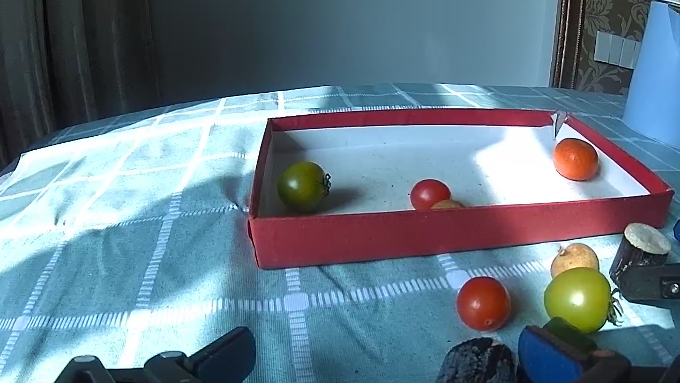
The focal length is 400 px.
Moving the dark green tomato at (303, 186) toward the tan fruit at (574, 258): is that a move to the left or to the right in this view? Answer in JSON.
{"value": "right"}

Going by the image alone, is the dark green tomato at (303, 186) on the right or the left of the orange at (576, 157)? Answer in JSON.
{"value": "left"}

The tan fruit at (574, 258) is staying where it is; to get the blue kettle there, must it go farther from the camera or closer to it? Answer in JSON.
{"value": "closer"}

